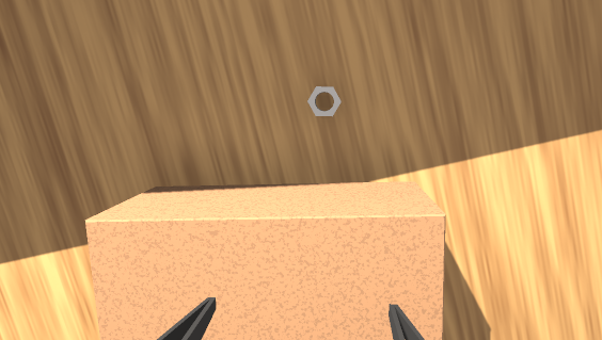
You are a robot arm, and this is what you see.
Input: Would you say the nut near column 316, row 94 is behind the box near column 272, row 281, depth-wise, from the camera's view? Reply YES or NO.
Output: YES
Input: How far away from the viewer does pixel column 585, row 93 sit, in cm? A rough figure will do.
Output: 23 cm
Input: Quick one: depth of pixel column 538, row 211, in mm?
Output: 250 mm
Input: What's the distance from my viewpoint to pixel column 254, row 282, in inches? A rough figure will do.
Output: 8 in
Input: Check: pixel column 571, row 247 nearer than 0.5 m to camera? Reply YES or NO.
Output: YES
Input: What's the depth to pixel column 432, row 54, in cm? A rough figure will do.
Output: 24 cm
